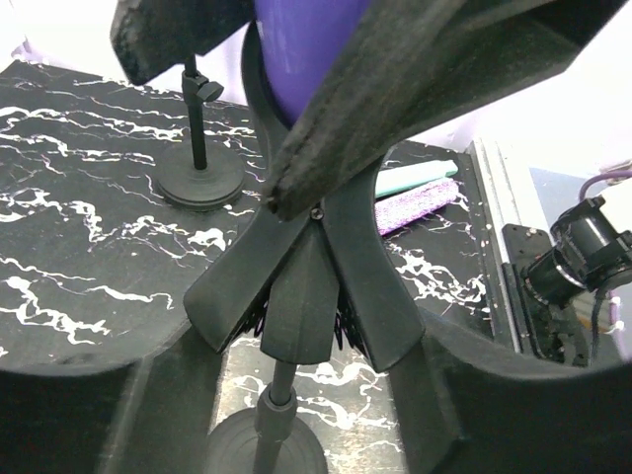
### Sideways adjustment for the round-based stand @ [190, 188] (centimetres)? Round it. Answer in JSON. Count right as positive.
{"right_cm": -14}

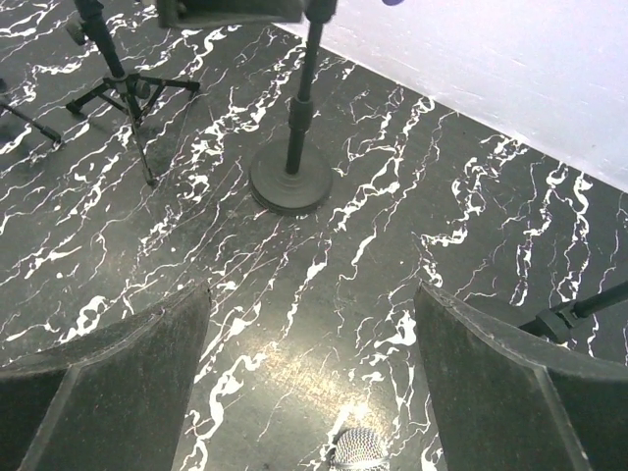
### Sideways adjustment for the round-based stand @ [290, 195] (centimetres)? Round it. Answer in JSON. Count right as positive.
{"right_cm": -3}

